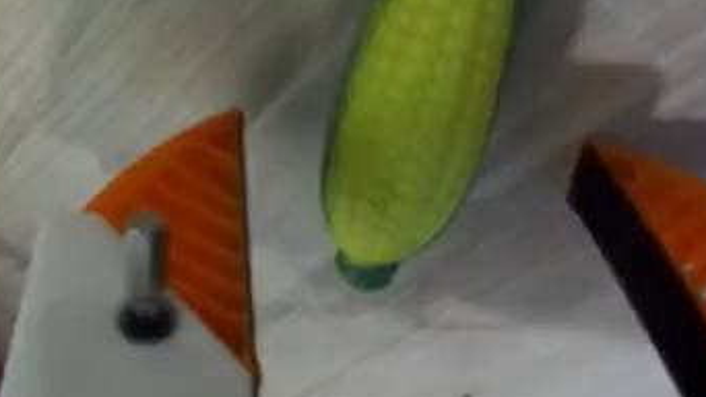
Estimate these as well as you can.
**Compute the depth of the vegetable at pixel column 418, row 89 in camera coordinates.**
Roughly 16.1 centimeters from the viewpoint.

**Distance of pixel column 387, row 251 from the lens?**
It's 18.2 centimeters away.

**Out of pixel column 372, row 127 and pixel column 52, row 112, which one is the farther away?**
That's pixel column 52, row 112.

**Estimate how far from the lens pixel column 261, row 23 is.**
Estimated at 18.8 centimeters.

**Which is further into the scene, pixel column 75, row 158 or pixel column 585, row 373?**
Pixel column 585, row 373 is further away.

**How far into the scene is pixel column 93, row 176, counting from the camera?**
I'd estimate 21.1 centimeters.

